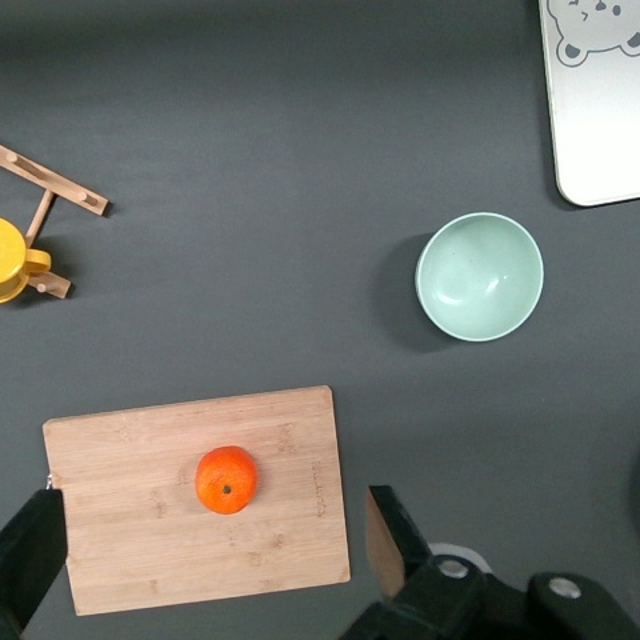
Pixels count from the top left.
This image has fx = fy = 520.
(1) How far should I advance the hand so its fingertips are level with the orange? In mm, please.
Solution: 363 mm
